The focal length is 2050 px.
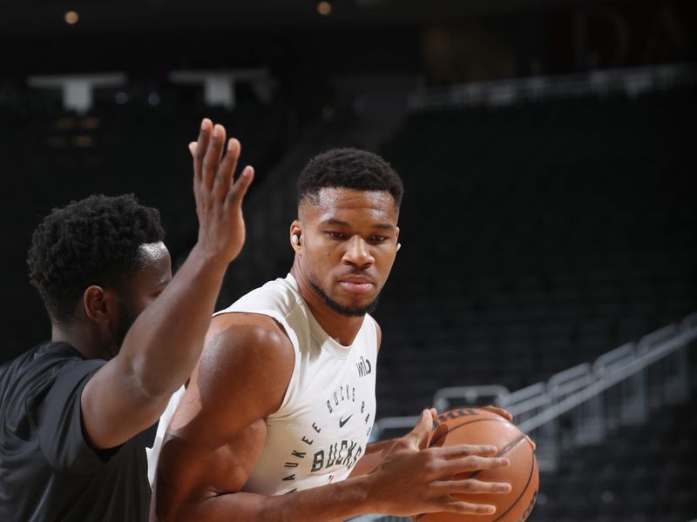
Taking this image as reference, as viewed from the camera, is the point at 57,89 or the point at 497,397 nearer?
the point at 497,397

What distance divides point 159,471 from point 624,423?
14308 mm

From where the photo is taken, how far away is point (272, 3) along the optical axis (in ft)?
104

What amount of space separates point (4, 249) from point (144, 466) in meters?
20.4

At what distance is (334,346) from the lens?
5.44 metres

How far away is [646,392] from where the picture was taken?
62.6ft

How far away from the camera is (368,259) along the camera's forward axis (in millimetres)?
5090

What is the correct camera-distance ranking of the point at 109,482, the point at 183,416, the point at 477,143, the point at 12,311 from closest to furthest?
the point at 109,482
the point at 183,416
the point at 12,311
the point at 477,143

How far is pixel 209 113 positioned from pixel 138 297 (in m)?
25.4

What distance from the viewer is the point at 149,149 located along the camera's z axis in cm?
2734

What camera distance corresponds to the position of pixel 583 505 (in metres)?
16.0

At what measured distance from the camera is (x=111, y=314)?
13.2 feet

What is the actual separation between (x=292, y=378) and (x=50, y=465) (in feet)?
4.73

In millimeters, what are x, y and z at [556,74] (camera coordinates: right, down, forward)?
(3350, -3013, 33000)

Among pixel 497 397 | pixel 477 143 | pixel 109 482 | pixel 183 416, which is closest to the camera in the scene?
pixel 109 482

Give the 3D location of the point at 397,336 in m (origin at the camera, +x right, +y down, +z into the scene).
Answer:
(0.52, 0.80, 21.64)

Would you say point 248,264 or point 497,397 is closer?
point 497,397

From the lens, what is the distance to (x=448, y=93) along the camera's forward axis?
107 ft

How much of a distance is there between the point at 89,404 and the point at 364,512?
1.13 meters

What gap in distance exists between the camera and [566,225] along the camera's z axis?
23.4 meters

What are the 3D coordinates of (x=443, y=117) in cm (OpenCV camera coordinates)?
(135, -206, 2919)

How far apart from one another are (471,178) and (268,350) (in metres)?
21.2
